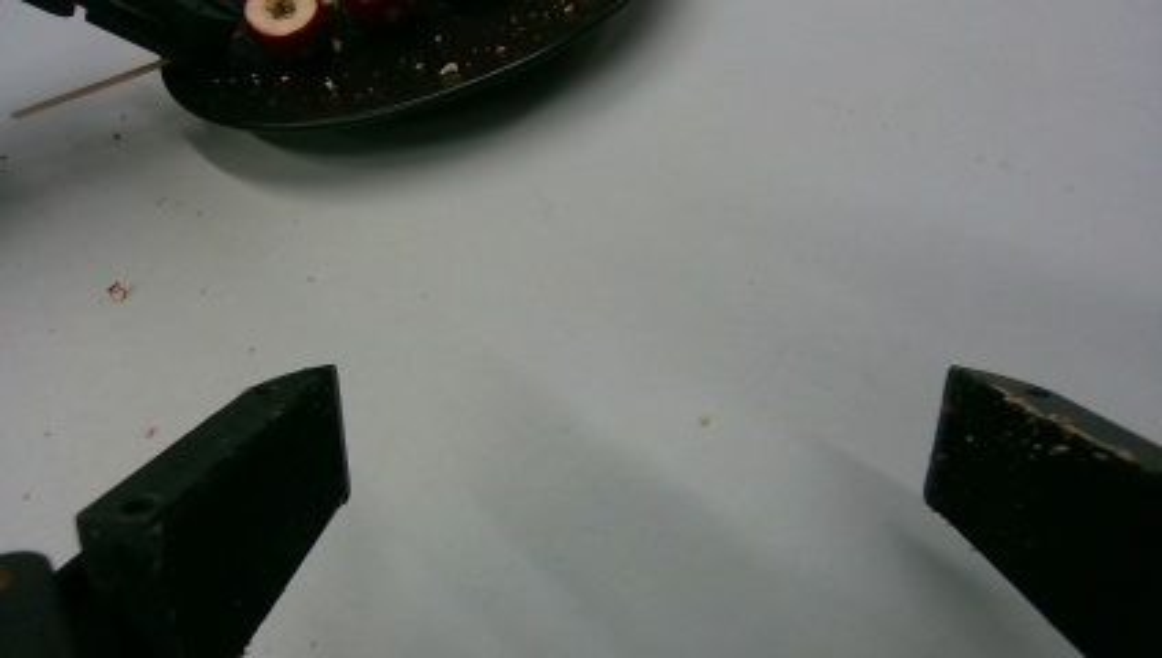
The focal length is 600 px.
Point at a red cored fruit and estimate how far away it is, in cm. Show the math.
Location: (289, 28)
Edge pixels: (248, 30), (327, 30)
Size in the image = 327 - 248 = 79 px
True size: about 2.6 cm
Depth = focal length * true size / size in the image = 600 * 2.6 / 79 = 19.7 cm
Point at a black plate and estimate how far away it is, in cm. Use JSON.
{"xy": [390, 75], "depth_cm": 20.3}
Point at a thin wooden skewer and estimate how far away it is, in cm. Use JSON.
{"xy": [100, 86], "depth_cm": 26.8}
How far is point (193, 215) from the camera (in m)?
0.199
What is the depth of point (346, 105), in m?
0.183
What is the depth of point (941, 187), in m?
0.145
